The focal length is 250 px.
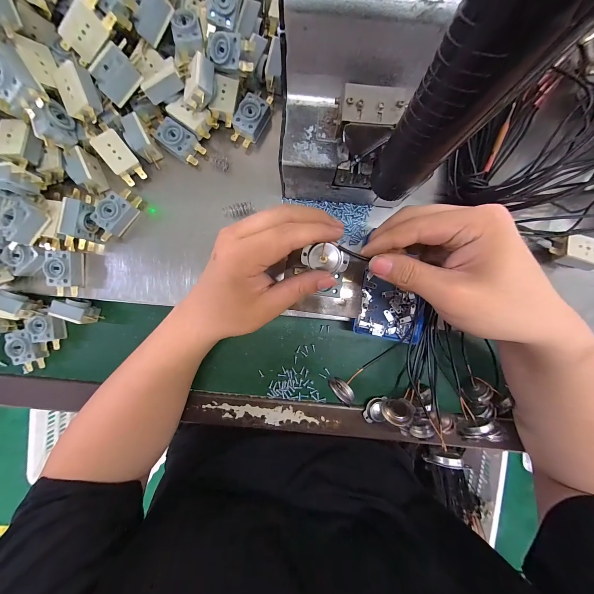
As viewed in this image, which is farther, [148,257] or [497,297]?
[148,257]

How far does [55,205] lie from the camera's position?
0.26m

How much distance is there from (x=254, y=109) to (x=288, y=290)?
20.4 cm

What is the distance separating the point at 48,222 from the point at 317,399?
34.0cm

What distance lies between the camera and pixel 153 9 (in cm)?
22.8

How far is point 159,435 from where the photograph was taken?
26.5 cm

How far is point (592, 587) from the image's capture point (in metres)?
0.18

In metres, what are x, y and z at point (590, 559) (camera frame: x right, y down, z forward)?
(0.226, 0.202, 0.194)

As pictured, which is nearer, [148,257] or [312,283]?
[312,283]

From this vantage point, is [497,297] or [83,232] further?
[83,232]

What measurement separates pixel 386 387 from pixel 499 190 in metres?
0.23

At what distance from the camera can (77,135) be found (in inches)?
9.96

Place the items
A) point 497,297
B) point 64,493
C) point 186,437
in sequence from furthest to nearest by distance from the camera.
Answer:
point 186,437
point 64,493
point 497,297

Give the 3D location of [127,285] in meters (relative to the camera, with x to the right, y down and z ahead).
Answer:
(-0.188, -0.013, 0.280)

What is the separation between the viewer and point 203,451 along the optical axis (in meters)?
0.33

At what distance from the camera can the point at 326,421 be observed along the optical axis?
0.30m

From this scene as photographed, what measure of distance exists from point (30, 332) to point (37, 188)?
0.523 ft

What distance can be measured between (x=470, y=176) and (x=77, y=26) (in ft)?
1.26

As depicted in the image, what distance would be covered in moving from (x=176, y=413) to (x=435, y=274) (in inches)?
11.23

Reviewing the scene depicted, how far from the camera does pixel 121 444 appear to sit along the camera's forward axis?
0.23 meters

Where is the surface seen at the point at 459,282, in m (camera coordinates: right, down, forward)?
(0.104, -0.009, 0.161)

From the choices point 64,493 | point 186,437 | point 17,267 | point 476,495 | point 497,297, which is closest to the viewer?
point 497,297

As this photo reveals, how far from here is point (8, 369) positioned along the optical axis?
0.31 metres
